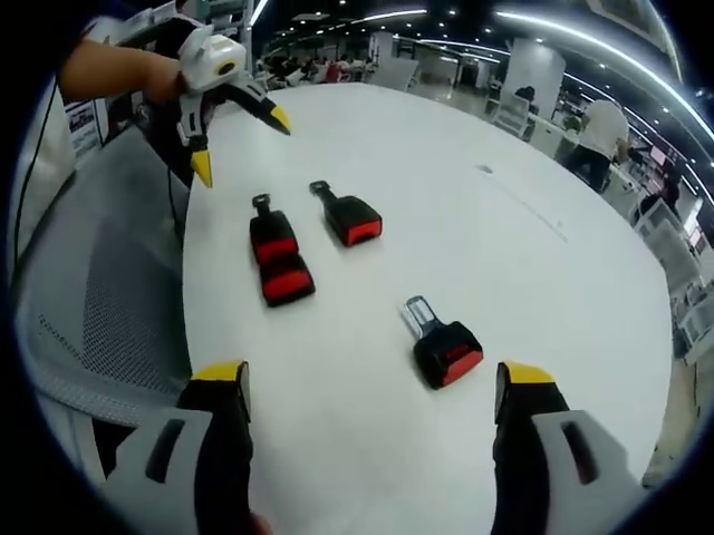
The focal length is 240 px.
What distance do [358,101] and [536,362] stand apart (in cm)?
101.4

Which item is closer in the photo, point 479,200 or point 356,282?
point 356,282

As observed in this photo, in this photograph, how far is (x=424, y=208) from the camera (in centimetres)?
36.3

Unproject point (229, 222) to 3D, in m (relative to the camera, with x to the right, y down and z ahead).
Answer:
(-0.200, -0.068, 0.310)

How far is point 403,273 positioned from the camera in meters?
0.272

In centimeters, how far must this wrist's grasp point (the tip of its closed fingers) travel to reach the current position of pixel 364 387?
7.0

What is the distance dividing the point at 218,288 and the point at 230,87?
0.255m

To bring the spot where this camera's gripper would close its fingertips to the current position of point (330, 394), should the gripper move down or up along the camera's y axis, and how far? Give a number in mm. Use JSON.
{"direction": "down", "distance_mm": 44}

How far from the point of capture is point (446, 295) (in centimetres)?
25.4

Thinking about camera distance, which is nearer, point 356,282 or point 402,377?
point 402,377

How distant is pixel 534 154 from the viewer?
665 millimetres

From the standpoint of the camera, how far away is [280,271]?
0.713 feet

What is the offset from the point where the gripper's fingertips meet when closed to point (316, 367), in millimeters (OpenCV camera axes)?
(-45, 25, 66)

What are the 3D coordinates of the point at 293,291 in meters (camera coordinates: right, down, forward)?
(-0.067, 0.023, 0.222)

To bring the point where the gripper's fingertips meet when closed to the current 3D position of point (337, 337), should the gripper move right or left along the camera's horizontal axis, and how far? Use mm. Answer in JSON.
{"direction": "left", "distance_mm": 28}

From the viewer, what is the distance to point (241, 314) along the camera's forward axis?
21.7cm

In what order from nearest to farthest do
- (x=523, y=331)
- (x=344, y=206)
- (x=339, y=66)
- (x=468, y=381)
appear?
(x=468, y=381), (x=523, y=331), (x=344, y=206), (x=339, y=66)

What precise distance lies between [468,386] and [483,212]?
31.1cm

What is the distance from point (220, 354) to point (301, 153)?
16.79 inches

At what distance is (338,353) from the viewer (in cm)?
20.2

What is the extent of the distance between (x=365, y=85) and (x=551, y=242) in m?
1.443

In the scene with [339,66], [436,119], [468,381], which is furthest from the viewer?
[339,66]

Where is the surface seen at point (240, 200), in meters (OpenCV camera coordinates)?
(-0.204, -0.113, 0.346)

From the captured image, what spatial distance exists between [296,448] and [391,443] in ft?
0.249

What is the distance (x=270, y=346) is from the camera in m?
0.200

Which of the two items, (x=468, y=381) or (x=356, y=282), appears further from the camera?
(x=356, y=282)

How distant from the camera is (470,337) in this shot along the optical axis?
193 mm
